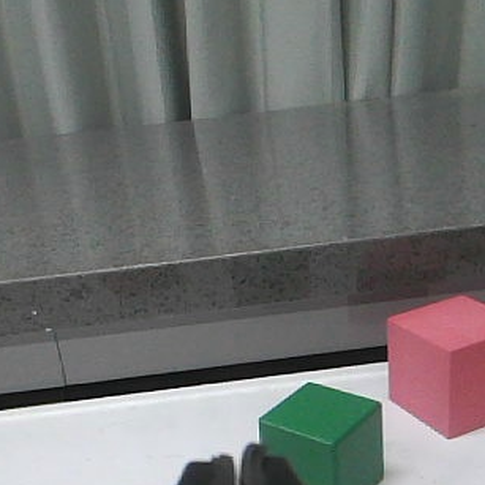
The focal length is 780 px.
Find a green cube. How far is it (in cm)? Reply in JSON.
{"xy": [326, 428], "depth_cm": 40.1}
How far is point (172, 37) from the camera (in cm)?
109.1
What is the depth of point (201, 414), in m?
0.524
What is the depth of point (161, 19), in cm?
107.0
